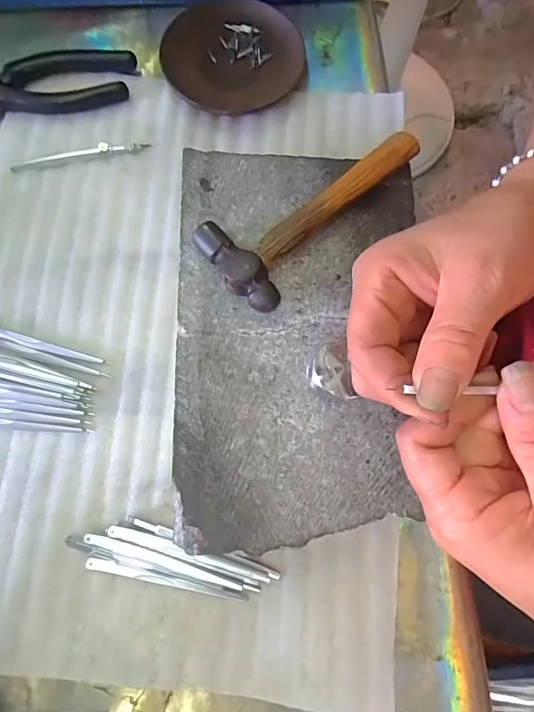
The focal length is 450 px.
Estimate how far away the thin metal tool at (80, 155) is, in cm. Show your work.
Opposite edges: (12, 166), (150, 145)
Actual size parallel to the image plane ≈ 11.0 cm
Size in pixels = √((150 − 12)² + (166 − 145)²) = 140 px
Distance from the camera = focal length × actual size ÷ size in pixels = 450 × 11.0 ÷ 140 = 35.4 cm
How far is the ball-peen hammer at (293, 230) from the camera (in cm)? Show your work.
Opposite edges: (407, 132), (249, 306)
Actual size parallel to the image plane ≈ 14.6 cm
Size in pixels = √((407 − 249)² + (306 − 132)²) = 235 px
Distance from the camera = focal length × actual size ÷ size in pixels = 450 × 14.6 ÷ 235 = 28.0 cm
